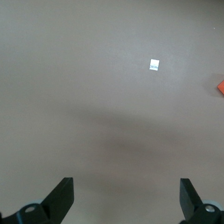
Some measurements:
how much further does the gripper need to advance to be level with the small tag at pixel (x=154, y=65)
(A) 36.0 in
(B) 23.1 in
(C) 56.0 in
(D) 14.8 in
(D)
How should I move — left/right, up/down — so the gripper aims at the small tag at pixel (x=154, y=65)?
(A) 2.2 in to the left; 6.7 in up
(B) 2.2 in to the left; 6.7 in down
(C) 2.2 in to the right; 6.7 in up
(D) 2.2 in to the right; 6.7 in down
(C)
